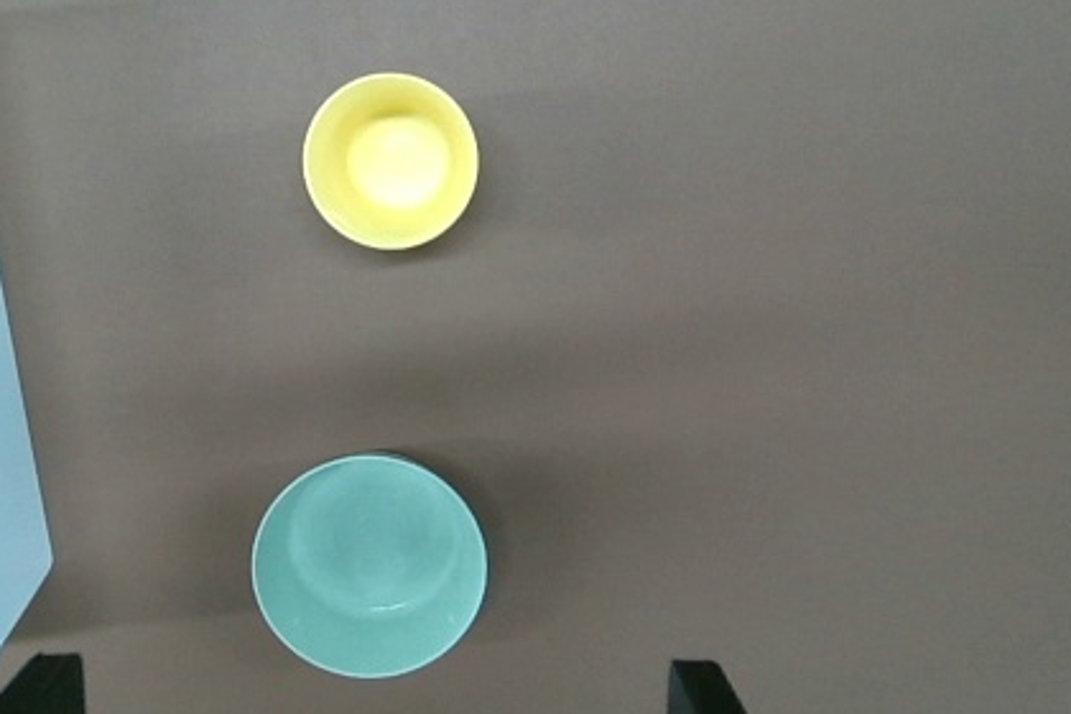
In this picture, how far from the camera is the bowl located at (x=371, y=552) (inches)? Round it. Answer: 22
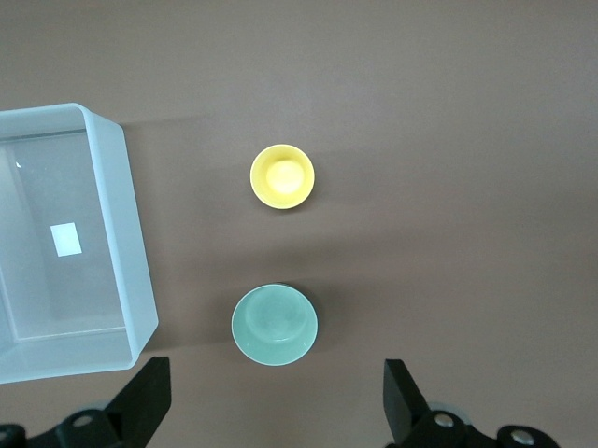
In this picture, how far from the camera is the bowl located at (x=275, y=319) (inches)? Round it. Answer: 22
